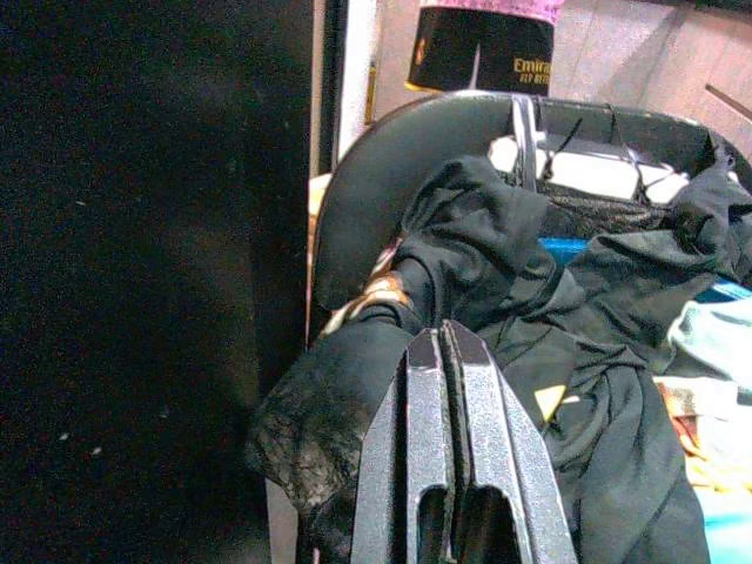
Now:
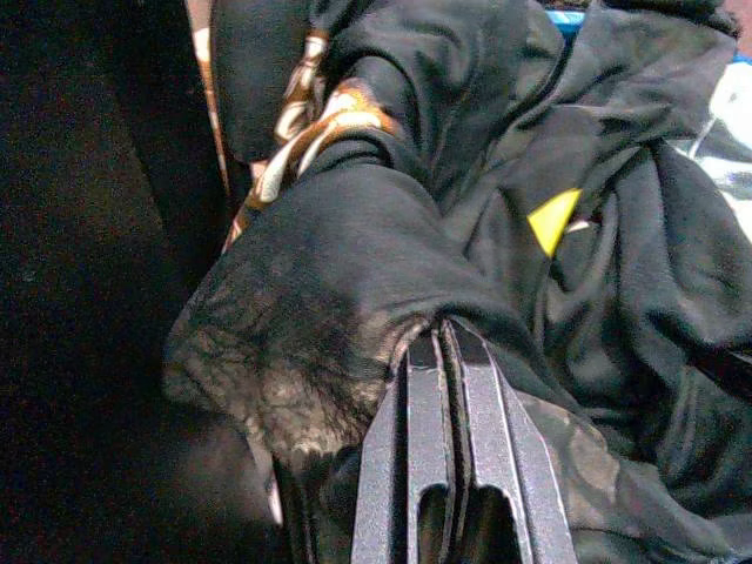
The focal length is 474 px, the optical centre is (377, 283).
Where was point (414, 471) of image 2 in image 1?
on the gripper
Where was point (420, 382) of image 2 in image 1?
on the gripper
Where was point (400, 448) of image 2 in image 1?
on the gripper
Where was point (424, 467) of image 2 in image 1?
on the gripper
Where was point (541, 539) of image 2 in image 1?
on the gripper
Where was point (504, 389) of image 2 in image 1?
on the gripper
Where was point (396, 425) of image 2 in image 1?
on the gripper
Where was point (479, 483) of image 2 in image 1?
on the gripper
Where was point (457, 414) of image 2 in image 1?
on the gripper
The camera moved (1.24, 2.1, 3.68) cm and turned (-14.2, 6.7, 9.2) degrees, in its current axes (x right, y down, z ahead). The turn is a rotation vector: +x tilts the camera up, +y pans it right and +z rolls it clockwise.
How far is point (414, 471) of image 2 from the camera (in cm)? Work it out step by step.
In image 1: it moves with the camera, so can't triangulate
Depth by eye ≈ 6.7 cm
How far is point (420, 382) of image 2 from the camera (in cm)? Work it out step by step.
In image 1: it moves with the camera, so can't triangulate
Depth by eye ≈ 8.2 cm
